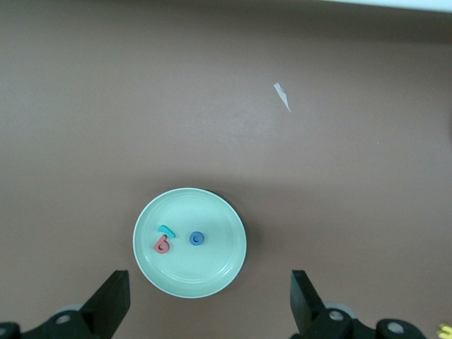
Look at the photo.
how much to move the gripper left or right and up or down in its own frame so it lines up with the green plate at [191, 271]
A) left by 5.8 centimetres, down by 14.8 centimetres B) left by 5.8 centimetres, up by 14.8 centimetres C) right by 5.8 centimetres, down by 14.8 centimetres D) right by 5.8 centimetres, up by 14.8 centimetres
A
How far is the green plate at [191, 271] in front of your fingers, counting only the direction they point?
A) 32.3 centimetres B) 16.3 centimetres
A
